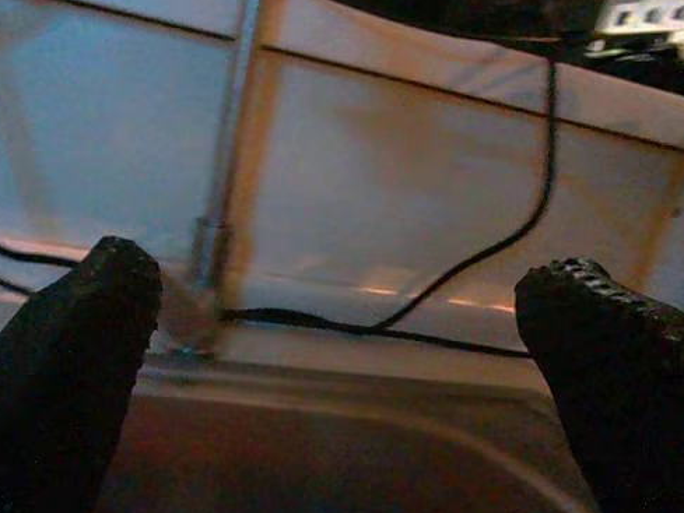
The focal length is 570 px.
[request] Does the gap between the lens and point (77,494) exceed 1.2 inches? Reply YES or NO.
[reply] YES
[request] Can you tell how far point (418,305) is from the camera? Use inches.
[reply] 17.8
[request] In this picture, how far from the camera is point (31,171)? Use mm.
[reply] 339
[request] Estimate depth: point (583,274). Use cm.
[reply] 9.5
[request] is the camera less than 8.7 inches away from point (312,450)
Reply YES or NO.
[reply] NO
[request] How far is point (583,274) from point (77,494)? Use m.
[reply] 0.081
